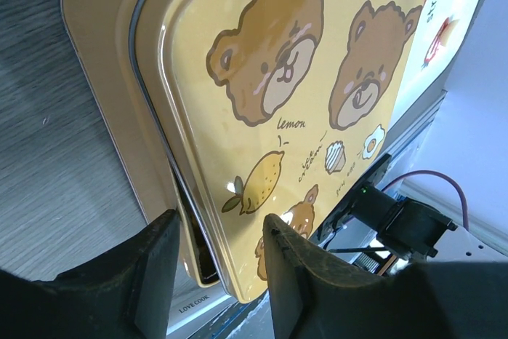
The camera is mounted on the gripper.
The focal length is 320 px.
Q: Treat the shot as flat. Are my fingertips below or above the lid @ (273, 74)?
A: below
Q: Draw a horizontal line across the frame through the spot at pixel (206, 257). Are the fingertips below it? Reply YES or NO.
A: NO
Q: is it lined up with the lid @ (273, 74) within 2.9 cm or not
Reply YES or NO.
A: NO
